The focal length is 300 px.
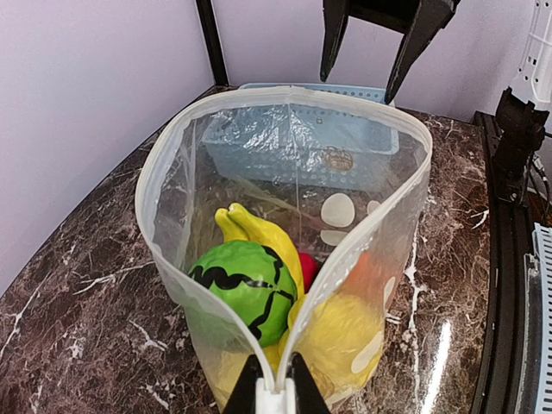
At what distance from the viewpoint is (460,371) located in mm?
238

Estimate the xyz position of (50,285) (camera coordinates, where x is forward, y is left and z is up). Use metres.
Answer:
(0.387, 0.362, -0.127)

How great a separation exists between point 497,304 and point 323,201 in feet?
0.886

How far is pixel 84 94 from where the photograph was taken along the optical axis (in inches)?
19.27

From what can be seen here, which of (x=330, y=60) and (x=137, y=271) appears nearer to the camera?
(x=330, y=60)

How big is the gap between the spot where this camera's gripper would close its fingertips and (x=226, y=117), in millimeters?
160

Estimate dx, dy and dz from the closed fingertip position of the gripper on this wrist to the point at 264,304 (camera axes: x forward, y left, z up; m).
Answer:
(0.075, 0.005, -0.002)

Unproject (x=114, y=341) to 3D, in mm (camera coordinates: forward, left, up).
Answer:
(318, 198, -170)

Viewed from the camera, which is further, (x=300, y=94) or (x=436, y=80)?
(x=436, y=80)

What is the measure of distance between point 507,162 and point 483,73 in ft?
0.874

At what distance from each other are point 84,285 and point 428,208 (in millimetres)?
531

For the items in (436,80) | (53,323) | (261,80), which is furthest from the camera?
(261,80)

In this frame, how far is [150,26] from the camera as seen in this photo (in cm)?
57.3

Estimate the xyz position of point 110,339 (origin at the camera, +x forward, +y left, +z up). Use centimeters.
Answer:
(31.9, 20.4, -16.9)

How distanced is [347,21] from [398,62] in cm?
4.3

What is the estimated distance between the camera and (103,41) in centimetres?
48.4

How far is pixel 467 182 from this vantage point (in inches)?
16.51

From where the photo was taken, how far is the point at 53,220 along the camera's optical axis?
1.605 feet

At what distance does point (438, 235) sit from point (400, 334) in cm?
15.5

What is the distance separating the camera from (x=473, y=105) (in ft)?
1.847

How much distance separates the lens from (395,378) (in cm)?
25.2

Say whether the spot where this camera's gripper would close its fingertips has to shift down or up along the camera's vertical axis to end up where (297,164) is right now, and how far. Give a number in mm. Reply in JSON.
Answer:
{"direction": "up", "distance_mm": 88}

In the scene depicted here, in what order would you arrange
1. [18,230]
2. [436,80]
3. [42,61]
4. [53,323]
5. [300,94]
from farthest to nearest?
[436,80] → [18,230] → [42,61] → [53,323] → [300,94]

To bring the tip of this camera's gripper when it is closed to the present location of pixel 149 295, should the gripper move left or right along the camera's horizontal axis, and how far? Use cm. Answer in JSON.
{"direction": "left", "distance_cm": 16.1}

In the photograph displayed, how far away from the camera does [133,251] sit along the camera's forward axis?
0.417 metres

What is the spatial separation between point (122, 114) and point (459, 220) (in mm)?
683

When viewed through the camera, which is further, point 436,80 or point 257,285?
point 436,80
